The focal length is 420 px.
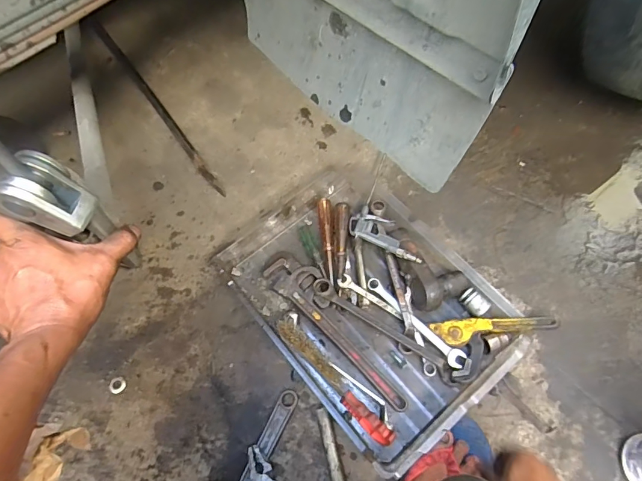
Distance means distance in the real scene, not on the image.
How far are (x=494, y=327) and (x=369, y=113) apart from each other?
1.359 feet

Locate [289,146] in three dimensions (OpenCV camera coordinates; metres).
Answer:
(-0.066, -0.196, 0.879)

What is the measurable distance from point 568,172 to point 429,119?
0.574 meters

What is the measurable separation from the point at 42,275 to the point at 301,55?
1.139 ft

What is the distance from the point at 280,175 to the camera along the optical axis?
84.6cm

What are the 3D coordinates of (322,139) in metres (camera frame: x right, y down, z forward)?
(0.003, -0.210, 0.880)

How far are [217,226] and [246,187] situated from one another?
9.9 cm

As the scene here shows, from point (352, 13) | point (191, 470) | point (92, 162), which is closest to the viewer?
point (352, 13)

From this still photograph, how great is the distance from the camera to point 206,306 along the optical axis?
739 mm

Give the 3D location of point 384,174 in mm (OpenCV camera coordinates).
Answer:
(126, -131, 839)

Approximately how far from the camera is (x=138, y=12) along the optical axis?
1.025 metres

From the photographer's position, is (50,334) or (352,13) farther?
(352,13)

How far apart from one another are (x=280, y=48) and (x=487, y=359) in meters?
0.542

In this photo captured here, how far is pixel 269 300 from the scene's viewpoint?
28.80 inches

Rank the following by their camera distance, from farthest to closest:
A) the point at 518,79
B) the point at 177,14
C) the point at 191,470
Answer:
the point at 177,14
the point at 518,79
the point at 191,470

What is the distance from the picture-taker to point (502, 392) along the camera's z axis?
2.169 ft

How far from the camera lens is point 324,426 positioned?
0.632 meters

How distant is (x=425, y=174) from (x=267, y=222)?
14.83 inches

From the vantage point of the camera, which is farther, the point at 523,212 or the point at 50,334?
the point at 523,212

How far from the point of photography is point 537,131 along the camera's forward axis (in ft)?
2.862

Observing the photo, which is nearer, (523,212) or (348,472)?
(348,472)

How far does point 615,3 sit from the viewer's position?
0.602m

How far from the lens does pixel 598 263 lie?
746 millimetres
